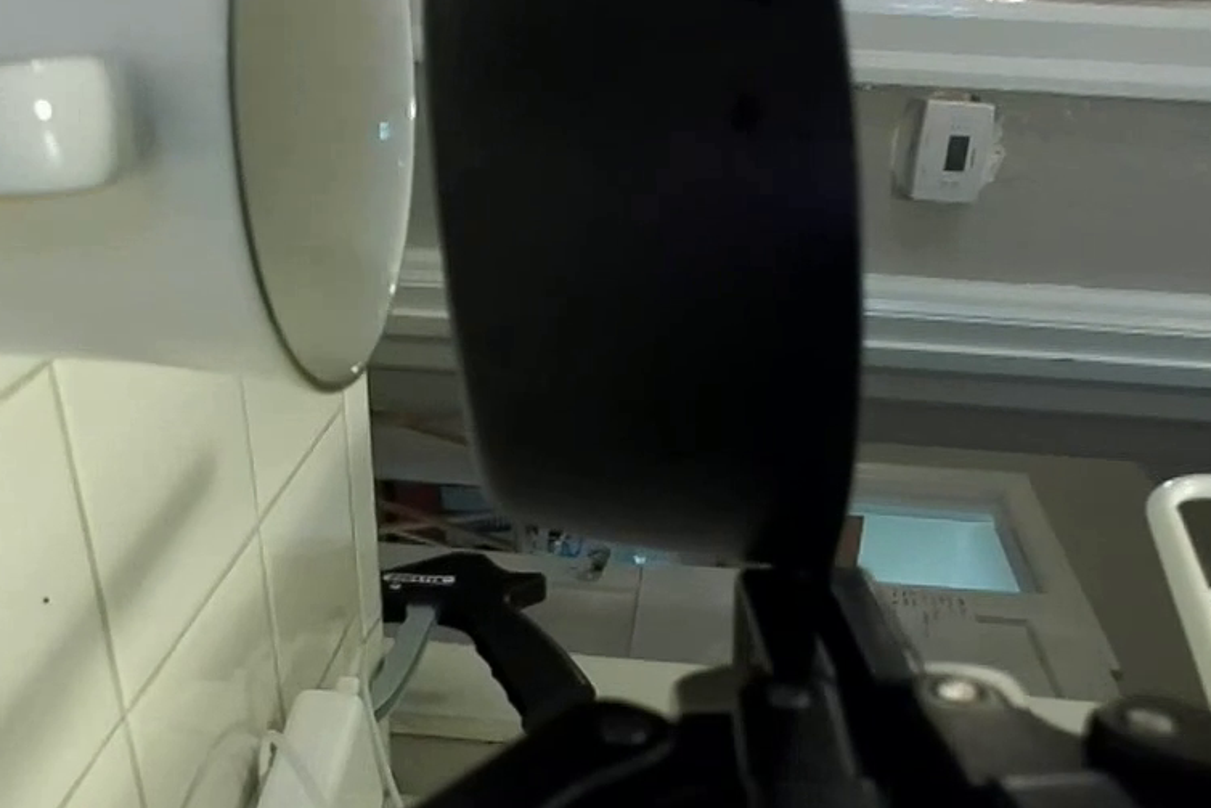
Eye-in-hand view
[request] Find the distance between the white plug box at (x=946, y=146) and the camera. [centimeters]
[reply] 146.1 cm
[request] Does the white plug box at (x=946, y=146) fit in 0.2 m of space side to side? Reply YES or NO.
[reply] YES
